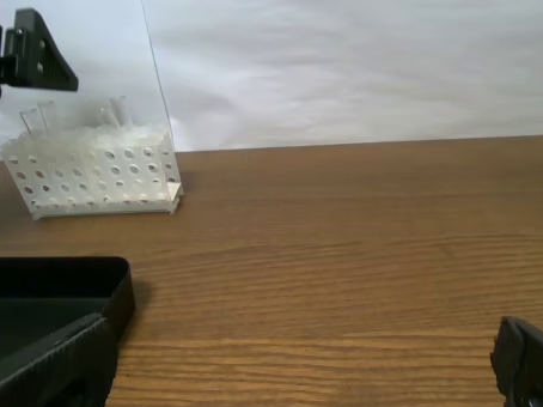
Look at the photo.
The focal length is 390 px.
left/right shift for the rack at column 96, row 174 (cm; use signs: + is right) = -24.4
the tray at column 5, row 317 distance from fingertips (cm) = 35.9
forward end effector travel left to the rack at column 96, row 174 (cm) = 34.1
